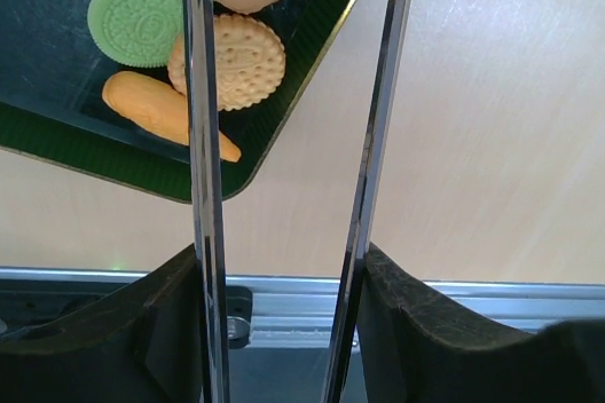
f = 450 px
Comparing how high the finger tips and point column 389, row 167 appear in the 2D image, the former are lower.
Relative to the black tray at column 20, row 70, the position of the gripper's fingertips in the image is lower.
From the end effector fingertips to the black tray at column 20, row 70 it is 15 centimeters.
